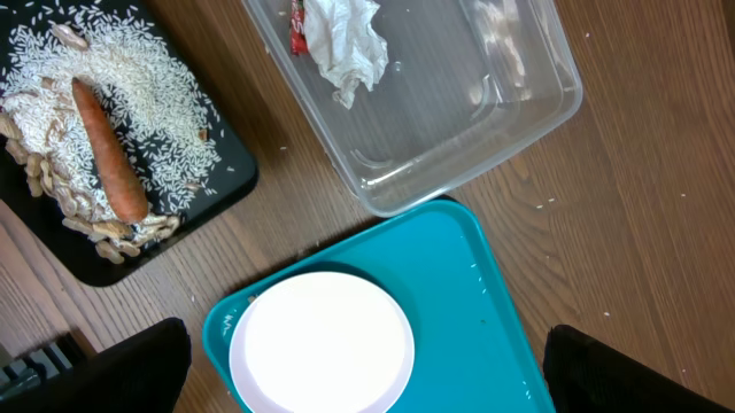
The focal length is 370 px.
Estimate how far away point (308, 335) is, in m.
0.38
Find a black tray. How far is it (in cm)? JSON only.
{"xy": [70, 246], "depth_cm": 33.2}
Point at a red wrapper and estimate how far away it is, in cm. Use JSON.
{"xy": [300, 47], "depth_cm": 31.8}
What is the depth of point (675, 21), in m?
0.38
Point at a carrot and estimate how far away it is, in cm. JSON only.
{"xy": [121, 182], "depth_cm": 31.1}
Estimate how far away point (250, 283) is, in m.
0.37
